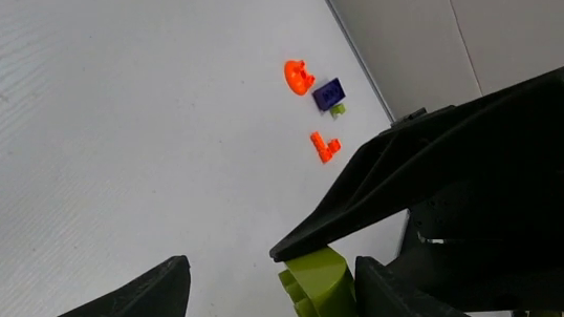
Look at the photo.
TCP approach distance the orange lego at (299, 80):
15.6 in.
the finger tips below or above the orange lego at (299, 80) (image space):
Below.
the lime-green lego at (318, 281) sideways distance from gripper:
Right 0.7 in.
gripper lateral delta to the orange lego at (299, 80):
Right 1.0 in.
